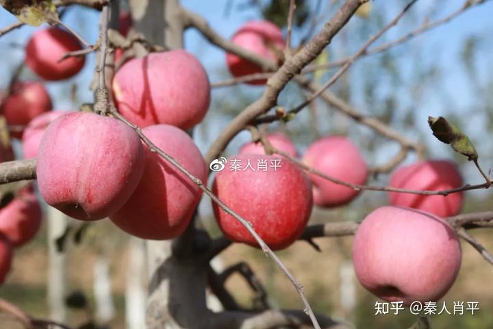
whether the red apple near (164, 188) is farther from the viewer than the shadowed apple near (428, 182)

no

Could you estimate how far the surface at (68, 41) is from the camera? Answer in cm.

95.4 cm

What depth does the camera see the surface at (182, 196) at? Answer in cm.

65.3 cm

Is distance camera to the surface at (380, 231) smaller than 30 cm?

no

Would you say the surface at (439, 228) lies more than 140 cm from where the camera is?

no

Say how far the red apple near (164, 188) is from the shadowed apple near (428, 182). Answer in cm.

36.9 cm

